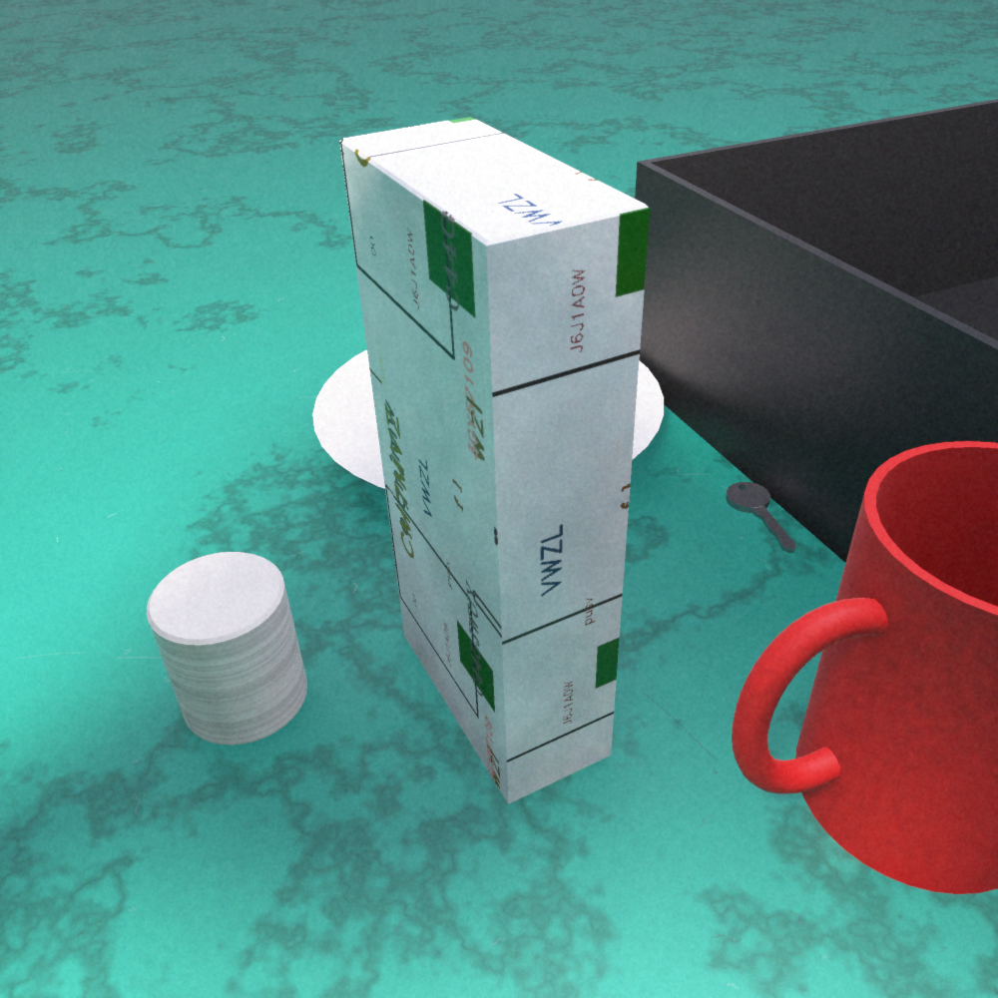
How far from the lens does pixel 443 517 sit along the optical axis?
26.7 cm

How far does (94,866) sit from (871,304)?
33.1cm

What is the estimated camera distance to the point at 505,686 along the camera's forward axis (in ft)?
0.869

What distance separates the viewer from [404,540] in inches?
12.44

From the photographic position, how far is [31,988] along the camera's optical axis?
0.257 m

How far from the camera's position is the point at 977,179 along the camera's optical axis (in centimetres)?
55.5

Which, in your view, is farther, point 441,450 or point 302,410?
point 302,410

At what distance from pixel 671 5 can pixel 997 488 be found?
1492mm

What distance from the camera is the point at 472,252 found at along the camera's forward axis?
19.1 centimetres

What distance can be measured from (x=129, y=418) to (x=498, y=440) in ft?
1.174

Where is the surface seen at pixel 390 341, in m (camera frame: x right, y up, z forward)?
(-0.031, 0.045, 0.261)

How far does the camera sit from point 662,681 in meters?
0.341

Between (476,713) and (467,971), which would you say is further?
(476,713)

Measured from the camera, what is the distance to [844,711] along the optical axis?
0.263m

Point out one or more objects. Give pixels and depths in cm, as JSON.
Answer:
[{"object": "key", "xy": [757, 506], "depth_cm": 41.9}, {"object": "mug", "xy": [899, 680], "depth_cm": 23.8}]

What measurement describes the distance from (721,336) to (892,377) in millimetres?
108

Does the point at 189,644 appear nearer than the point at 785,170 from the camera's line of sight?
Yes

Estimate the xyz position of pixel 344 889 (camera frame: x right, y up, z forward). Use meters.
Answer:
(-0.047, -0.120, 0.278)
